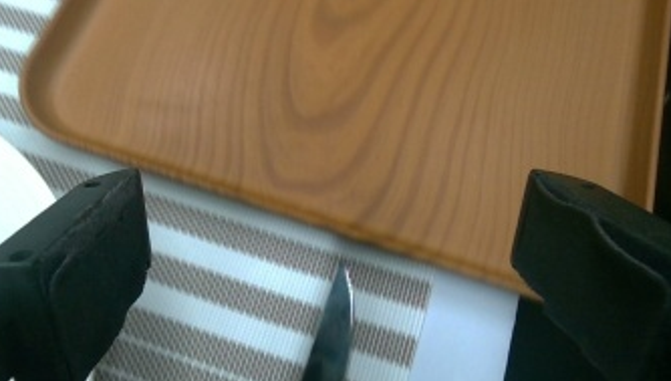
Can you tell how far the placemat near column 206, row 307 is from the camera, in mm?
About 166 millimeters.

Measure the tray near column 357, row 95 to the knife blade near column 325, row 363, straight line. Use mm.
About 115 millimeters.

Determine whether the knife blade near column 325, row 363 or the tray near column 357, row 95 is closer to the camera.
The knife blade.

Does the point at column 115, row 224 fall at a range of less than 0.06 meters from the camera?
No.

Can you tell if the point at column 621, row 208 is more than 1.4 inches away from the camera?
Yes.

